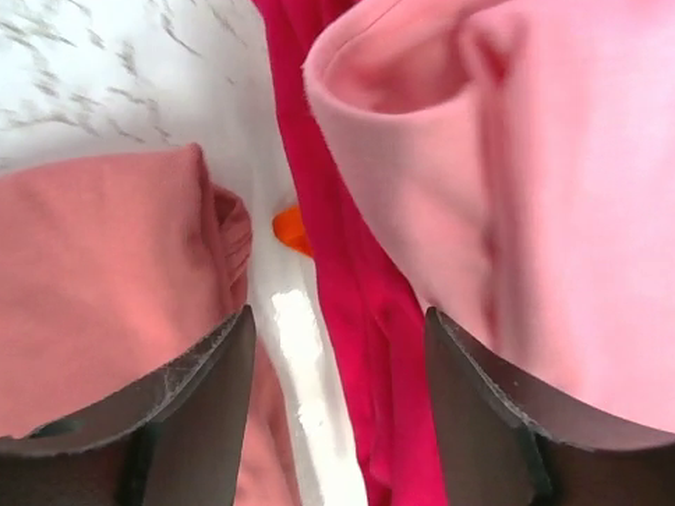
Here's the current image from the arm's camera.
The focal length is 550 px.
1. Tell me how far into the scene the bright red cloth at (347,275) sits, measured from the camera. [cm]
Approximately 17.9 cm
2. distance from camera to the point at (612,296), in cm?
Approximately 14.2 cm
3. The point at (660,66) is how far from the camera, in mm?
Approximately 127 mm
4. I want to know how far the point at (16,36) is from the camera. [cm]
Approximately 15.7 cm
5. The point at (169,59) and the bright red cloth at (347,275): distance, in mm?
Approximately 88 mm
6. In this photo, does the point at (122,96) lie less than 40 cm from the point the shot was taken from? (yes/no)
Yes
